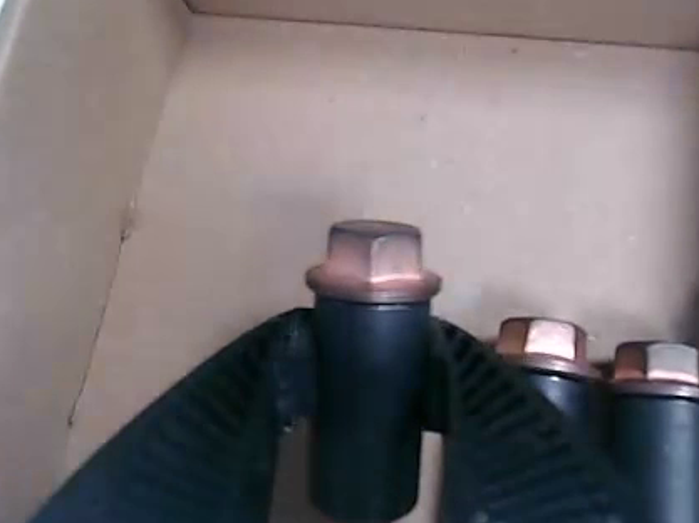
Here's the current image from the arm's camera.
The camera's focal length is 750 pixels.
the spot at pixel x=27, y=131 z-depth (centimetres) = 13.9
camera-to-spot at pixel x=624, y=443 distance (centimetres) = 13.0
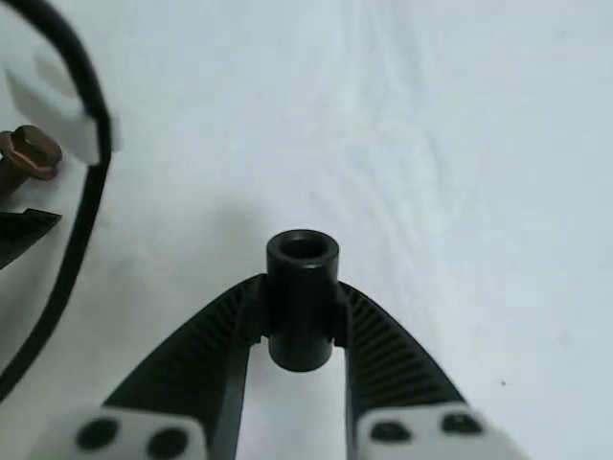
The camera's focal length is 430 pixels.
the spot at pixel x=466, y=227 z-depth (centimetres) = 15.1
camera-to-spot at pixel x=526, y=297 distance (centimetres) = 15.1
